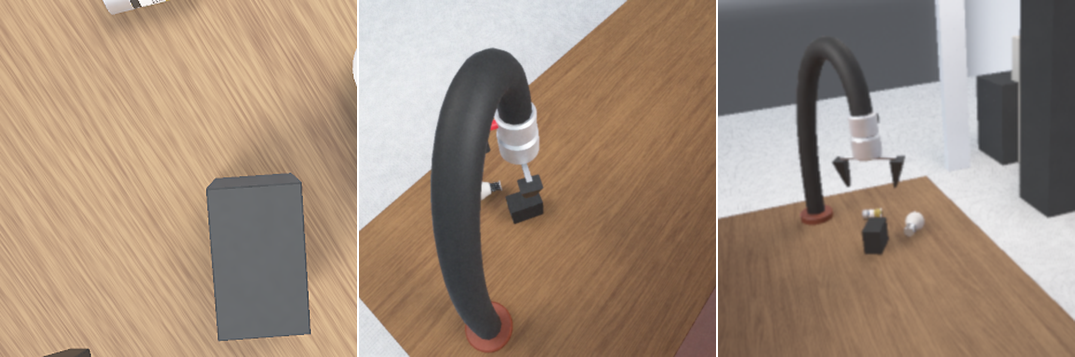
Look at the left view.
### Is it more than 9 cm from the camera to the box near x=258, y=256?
yep

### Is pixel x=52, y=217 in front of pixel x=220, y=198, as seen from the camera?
nope

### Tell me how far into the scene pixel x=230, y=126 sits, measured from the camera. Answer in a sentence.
In this image, the depth of pixel x=230, y=126 is roughly 28.3 cm.

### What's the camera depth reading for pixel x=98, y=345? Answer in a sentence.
Seen from the camera, pixel x=98, y=345 lies at a depth of 30.4 cm.

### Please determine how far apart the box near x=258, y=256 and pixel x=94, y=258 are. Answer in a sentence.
From the box near x=258, y=256 to pixel x=94, y=258 it is 11.3 cm.

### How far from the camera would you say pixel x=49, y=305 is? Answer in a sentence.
The range from the camera to pixel x=49, y=305 is 30.6 cm.

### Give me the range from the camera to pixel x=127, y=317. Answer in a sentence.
The range from the camera to pixel x=127, y=317 is 30.0 cm.

